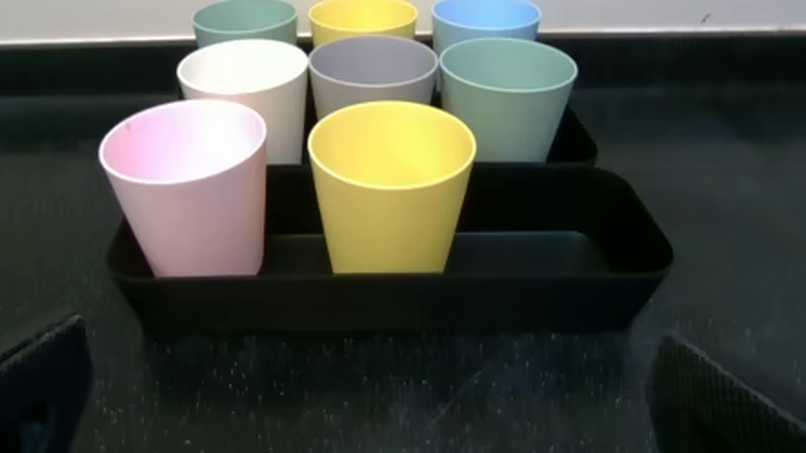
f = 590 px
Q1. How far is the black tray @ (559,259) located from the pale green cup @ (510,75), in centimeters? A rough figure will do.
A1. about 11 centimeters

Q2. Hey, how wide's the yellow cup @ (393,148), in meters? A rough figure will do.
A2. about 0.06 meters

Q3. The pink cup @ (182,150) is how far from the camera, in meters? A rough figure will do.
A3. about 0.29 meters

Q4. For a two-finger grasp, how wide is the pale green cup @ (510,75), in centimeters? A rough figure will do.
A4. about 7 centimeters

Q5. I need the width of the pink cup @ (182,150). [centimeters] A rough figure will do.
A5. about 7 centimeters

